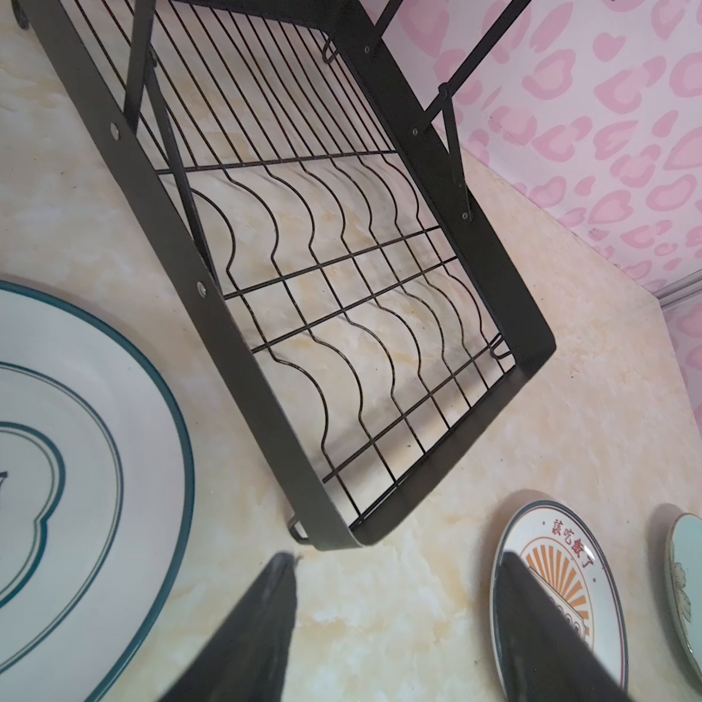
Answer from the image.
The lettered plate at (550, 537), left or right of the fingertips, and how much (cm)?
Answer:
right: 15.5 cm
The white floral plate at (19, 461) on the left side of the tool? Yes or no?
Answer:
yes
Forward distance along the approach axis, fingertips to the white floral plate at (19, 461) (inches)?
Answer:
about 3.3 in
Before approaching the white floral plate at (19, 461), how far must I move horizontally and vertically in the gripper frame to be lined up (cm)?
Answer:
left: 17.5 cm and down: 4.0 cm
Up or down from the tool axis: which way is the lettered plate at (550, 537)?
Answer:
down
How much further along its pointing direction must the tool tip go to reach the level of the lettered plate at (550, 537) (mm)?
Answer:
about 199 mm
